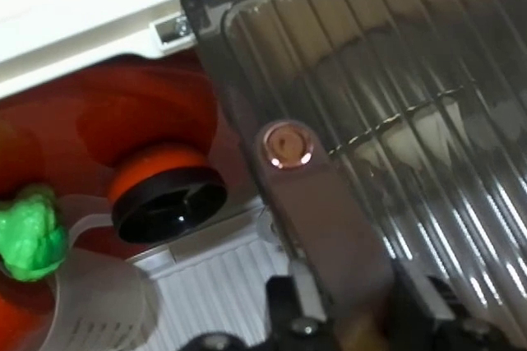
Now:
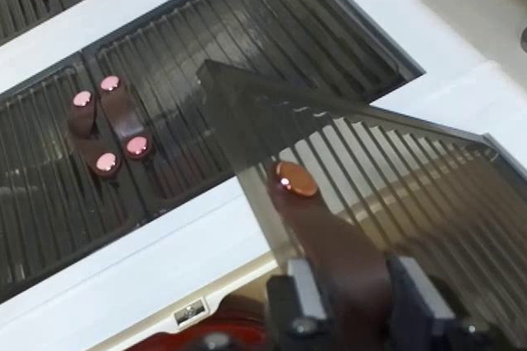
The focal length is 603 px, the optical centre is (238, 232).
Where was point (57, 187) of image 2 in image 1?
out of view
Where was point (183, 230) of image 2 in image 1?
out of view
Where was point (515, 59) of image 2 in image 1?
out of view
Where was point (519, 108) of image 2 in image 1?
out of view
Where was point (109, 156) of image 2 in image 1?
out of view
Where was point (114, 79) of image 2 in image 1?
out of view
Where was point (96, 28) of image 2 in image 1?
out of view
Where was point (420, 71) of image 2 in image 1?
out of view
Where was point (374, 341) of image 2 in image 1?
on the gripper
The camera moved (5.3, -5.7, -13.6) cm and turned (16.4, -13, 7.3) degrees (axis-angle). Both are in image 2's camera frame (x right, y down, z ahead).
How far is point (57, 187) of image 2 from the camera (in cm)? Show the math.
In image 1: out of view, so can't triangulate
Estimated depth ≈ 43.8 cm
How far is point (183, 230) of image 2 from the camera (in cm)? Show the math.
In image 1: out of view, so can't triangulate
Estimated depth ≈ 37.8 cm
